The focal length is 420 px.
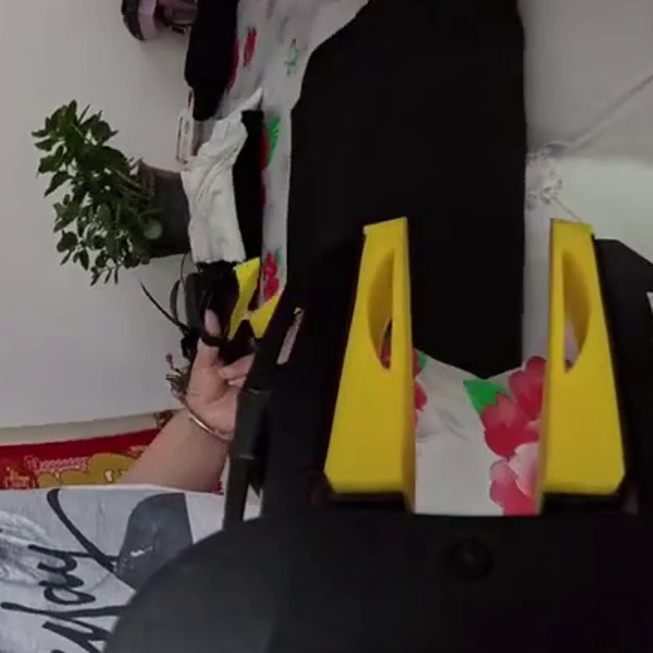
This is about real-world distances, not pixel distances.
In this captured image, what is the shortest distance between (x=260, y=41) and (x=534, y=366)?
2.508 ft

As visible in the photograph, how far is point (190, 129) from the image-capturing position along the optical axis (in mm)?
1296

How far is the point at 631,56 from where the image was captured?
12.8 centimetres

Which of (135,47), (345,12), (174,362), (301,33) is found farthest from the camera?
(174,362)

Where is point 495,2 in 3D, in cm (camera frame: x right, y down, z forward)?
(8.9, -18.8, 18.2)

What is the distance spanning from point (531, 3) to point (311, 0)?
407 millimetres

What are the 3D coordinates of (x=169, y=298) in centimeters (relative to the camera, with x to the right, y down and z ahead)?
(-56.2, -8.2, 149.3)

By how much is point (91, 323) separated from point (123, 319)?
0.395 feet

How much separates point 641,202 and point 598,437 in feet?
0.463

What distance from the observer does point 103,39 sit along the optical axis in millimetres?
1144

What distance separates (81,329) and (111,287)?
0.199 m

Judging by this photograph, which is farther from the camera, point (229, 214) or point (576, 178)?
point (229, 214)

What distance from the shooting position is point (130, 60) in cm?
121.0

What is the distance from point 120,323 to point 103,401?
1.080ft

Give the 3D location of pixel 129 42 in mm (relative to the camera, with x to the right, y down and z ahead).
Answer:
(-743, -887, 1180)

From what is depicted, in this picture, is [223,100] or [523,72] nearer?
[523,72]

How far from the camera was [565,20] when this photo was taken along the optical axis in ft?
0.509

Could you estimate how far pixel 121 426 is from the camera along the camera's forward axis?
181.6cm

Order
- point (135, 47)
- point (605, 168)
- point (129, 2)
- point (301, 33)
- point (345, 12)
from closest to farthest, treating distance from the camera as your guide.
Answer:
point (605, 168), point (345, 12), point (301, 33), point (129, 2), point (135, 47)

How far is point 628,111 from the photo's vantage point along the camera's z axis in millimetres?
137

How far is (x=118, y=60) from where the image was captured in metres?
1.196

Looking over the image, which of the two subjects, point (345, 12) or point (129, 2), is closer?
point (345, 12)

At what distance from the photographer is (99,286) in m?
1.432
